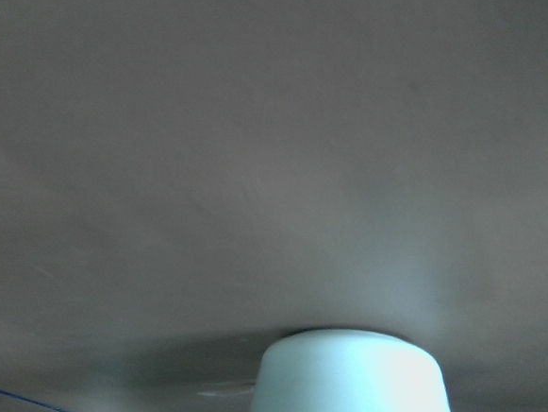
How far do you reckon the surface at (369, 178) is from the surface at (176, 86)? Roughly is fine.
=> ~3 centimeters.
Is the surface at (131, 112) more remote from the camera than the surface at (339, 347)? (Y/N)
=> N.
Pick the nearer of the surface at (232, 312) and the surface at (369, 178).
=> The surface at (369, 178).
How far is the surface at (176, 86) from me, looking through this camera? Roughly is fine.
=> ~6 centimeters.
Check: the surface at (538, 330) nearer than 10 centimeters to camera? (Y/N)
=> N.
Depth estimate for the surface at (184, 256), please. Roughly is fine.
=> ~10 centimeters.
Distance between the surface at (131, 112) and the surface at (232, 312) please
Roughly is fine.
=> ~8 centimeters.
